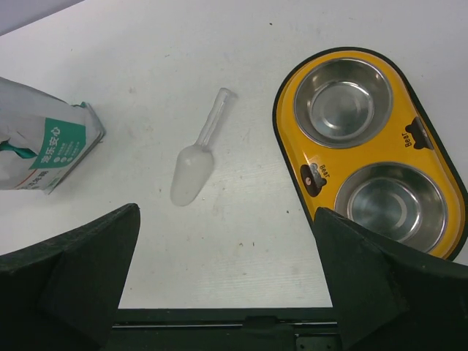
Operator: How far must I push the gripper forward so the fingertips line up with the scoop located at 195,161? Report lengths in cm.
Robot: The scoop located at 195,161: 28.7 centimetres.
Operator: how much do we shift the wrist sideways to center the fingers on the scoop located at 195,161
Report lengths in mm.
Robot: Estimate: 66 millimetres to the left.
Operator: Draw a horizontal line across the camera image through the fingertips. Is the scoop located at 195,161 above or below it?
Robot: The scoop located at 195,161 appears above the fingertips in the camera image.
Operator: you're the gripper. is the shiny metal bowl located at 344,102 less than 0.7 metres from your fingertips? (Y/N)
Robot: Y
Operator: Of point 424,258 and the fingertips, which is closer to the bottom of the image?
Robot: Point 424,258 is nearer the bottom of the image than the fingertips.
